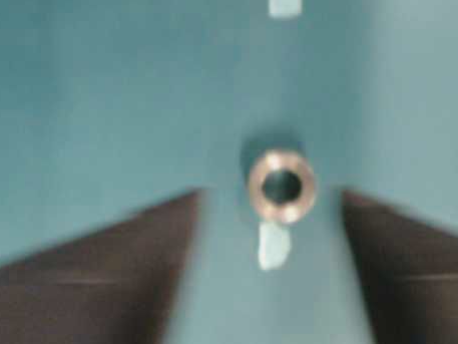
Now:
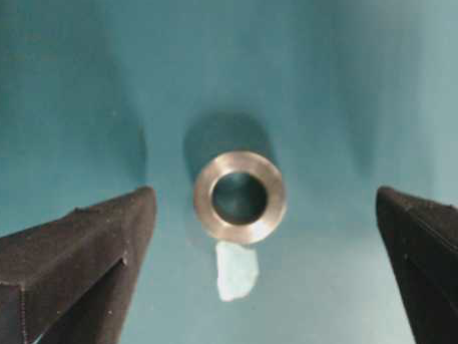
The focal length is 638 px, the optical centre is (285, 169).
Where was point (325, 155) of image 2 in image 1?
[344, 161]
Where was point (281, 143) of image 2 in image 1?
[312, 150]
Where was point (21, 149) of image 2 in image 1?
[118, 148]
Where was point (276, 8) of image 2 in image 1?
[312, 51]
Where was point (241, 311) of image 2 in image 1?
[276, 278]
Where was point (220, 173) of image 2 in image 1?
[267, 169]
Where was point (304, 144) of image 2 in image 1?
[329, 152]
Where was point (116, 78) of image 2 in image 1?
[193, 98]
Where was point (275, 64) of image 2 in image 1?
[310, 92]
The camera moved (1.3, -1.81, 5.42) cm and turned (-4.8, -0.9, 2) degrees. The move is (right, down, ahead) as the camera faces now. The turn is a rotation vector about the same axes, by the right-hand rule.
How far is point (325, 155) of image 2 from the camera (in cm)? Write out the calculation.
Same point in image 1: (344, 161)
Lens distortion: small
Without the rotation = (344, 161) rotated by (4.8, 0.9, -2) degrees = (353, 105)
Parallax in y = 105 − 155 = -50 px
Pixels from centre = 105 − 169 = -64 px
Depth = (focal length × move down − pixels from centre × move ahead) ÷ parallax = (638 × (-1.81) − (-64) × 5.42) ÷ (-50) = (-1154.78 − (-346.88)) ÷ (-50) = -807.9 ÷ (-50) = 16.2 cm
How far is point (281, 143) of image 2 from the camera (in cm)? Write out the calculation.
Same point in image 1: (312, 150)
Lens distortion: small
Without the rotation = (312, 150) rotated by (4.8, 0.9, -2) degrees = (321, 95)
Parallax in y = 95 − 143 = -48 px
Pixels from centre = 95 − 169 = -74 px
Depth = (focal length × move down − pixels from centre × move ahead) ÷ parallax = (638 × (-1.81) − (-74) × 5.42) ÷ (-48) = (-1154.78 − (-401.08)) ÷ (-48) = -753.7 ÷ (-48) = 15.7 cm
